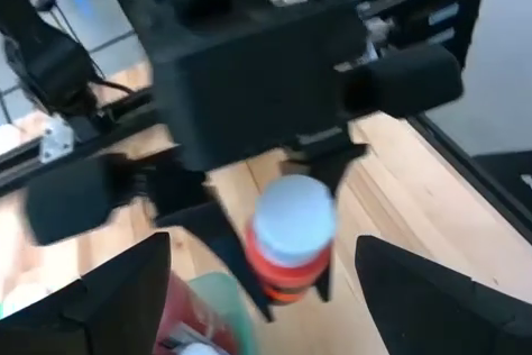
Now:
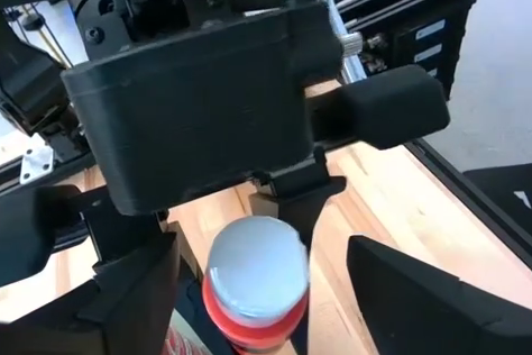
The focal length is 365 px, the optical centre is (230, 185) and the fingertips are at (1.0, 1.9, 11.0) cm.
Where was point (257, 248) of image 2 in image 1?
[293, 199]
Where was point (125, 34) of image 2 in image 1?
[177, 21]
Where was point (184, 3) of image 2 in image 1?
out of view
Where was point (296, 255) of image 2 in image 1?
[325, 207]
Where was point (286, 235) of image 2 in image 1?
[317, 189]
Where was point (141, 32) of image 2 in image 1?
[191, 18]
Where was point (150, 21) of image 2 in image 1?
[199, 9]
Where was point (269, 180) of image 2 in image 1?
[301, 147]
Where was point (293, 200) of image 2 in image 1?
[321, 163]
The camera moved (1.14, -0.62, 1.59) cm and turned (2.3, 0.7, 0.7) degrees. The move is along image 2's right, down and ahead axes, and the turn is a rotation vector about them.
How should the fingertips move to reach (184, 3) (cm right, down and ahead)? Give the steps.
Match in image 1: out of view, so can't triangulate
Depth by eye: about 12.7 cm
Right of the camera = (x - centre x) * depth / focal length = (184 - 230) * 12.7 / 365 = -1.6 cm
Down from the camera = (y - centre y) * depth / focal length = (3 - 185) * 12.7 / 365 = -6.3 cm
From the fingertips = (right, down, depth) - fingertips = (-1.6, -6.3, 12.7) - (1.0, 1.9, 11.0) = (-2.6, -8.2, 1.7) cm
Between the fingers? no
